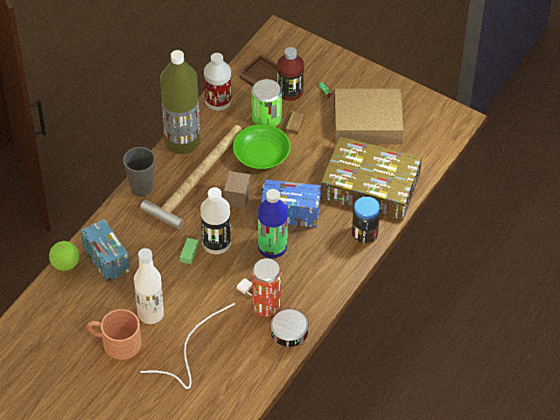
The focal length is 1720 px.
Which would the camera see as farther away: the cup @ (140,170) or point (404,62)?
point (404,62)

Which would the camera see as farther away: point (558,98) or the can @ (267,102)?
point (558,98)

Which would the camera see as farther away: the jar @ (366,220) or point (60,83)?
point (60,83)

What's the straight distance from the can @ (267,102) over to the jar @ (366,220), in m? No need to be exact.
approximately 0.4 m

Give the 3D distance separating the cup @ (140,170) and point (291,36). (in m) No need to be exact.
approximately 0.6 m

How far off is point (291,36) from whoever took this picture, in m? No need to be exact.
approximately 4.5 m

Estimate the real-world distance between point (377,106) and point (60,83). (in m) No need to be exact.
approximately 1.6 m

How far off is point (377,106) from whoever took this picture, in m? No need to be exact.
approximately 4.3 m

